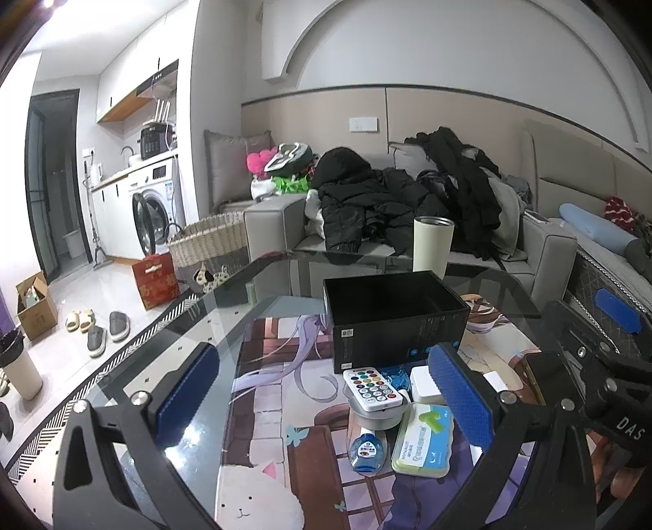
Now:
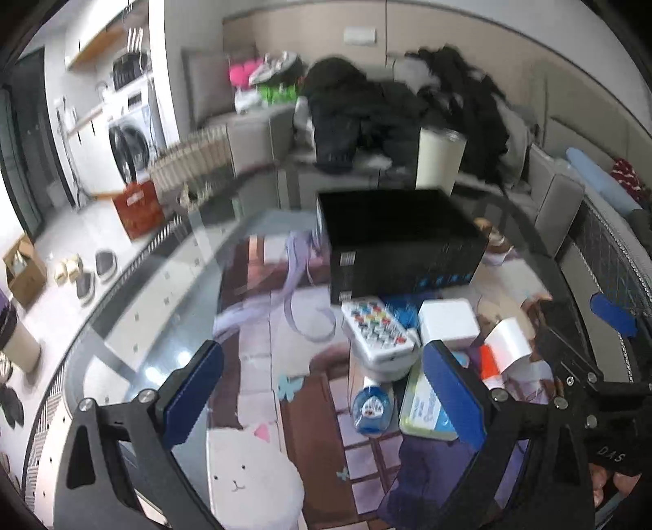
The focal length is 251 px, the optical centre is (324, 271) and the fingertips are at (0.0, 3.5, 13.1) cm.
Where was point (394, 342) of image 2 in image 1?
[386, 397]
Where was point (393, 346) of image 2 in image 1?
[384, 400]
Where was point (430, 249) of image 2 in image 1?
[418, 322]
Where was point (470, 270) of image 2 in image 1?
[457, 338]
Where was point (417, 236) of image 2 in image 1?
[412, 314]
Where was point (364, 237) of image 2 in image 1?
[363, 316]
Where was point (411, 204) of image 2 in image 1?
[404, 285]
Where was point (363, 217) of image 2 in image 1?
[363, 300]
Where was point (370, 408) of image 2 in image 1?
[365, 450]
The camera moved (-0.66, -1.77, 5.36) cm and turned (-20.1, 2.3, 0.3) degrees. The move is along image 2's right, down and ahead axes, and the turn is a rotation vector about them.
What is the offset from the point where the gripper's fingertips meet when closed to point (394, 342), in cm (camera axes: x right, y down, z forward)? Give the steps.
In image 1: (386, 397)
Lens distortion: too large to triangulate
Depth by eye: about 19.2 cm
Right of the camera: about 5.7 cm
Down from the camera: about 5.7 cm
From the fingertips = (right, down, depth) - fingertips = (5.7, 5.7, 19.2) - (0.0, 3.5, 13.1) = (5.7, 2.2, 6.1) cm
Between the fingers? no
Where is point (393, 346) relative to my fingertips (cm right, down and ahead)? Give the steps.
In image 1: (384, 400)
Lens distortion: too large to triangulate
Depth by eye: about 18.8 cm
Right of the camera: about 5.5 cm
Down from the camera: about 6.0 cm
From the fingertips = (right, down, depth) - fingertips = (5.5, 6.0, 18.8) - (0.0, 3.5, 13.1) = (5.5, 2.5, 5.7) cm
Between the fingers? no
